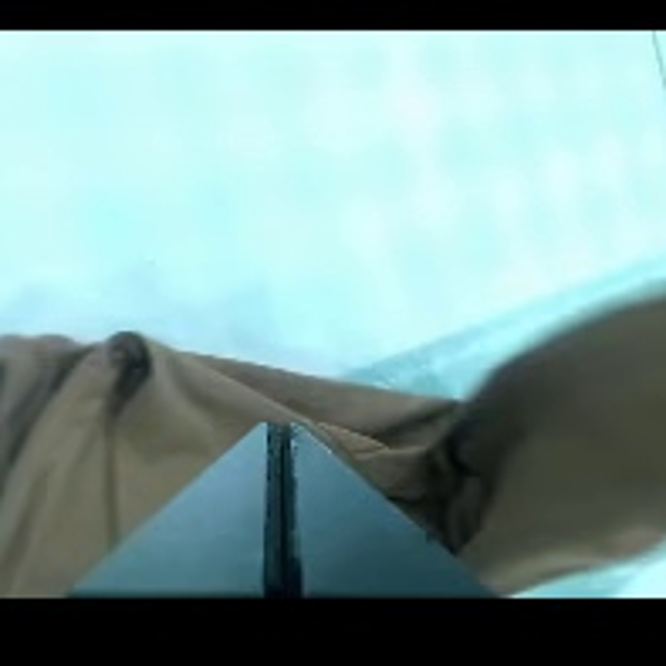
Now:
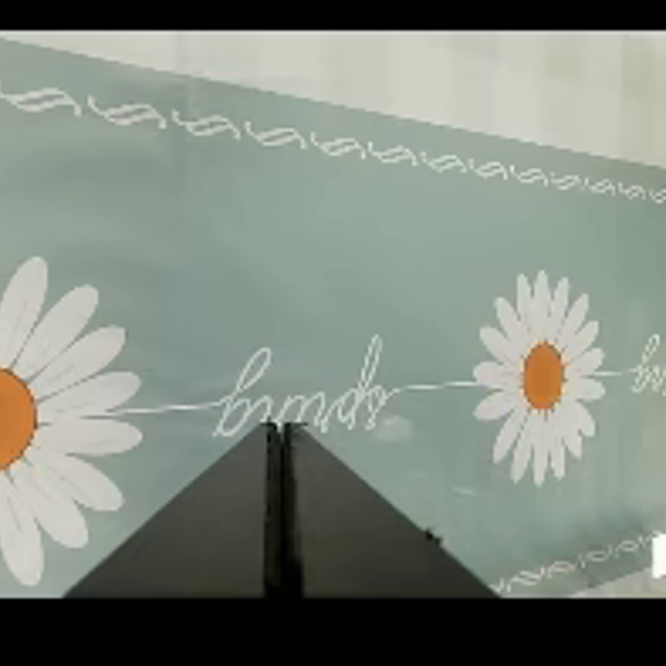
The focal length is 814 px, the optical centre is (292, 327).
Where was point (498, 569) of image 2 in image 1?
out of view
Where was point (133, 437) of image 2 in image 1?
out of view
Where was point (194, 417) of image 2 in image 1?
out of view
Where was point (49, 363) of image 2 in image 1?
out of view
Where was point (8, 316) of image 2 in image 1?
out of view
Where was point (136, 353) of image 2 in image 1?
out of view
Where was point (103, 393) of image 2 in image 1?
out of view
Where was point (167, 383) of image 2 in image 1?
out of view
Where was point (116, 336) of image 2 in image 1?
out of view
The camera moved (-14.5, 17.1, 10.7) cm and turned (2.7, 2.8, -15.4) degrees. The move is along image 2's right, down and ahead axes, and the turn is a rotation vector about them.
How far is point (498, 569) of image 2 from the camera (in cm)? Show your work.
In image 1: out of view, so can't triangulate
Depth by eye ≈ 43.5 cm
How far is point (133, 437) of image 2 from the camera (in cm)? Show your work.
In image 1: out of view, so can't triangulate
Depth by eye ≈ 30.8 cm
